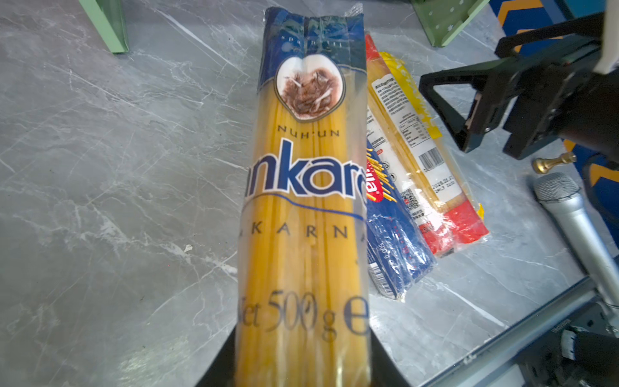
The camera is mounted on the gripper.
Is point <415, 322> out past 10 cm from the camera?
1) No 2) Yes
2)
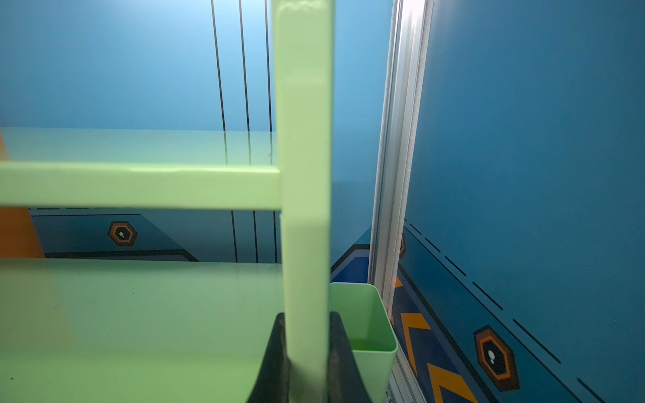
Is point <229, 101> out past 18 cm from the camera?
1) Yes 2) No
1)
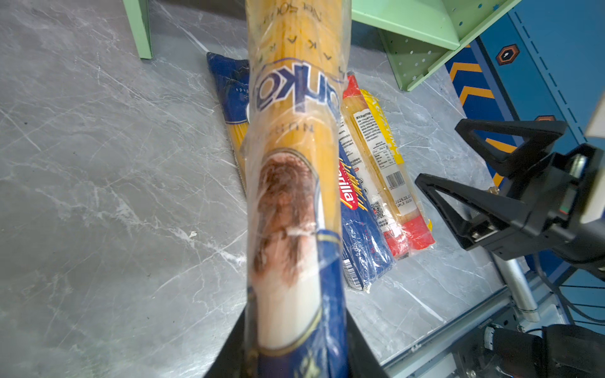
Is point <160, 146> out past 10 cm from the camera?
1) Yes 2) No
1)
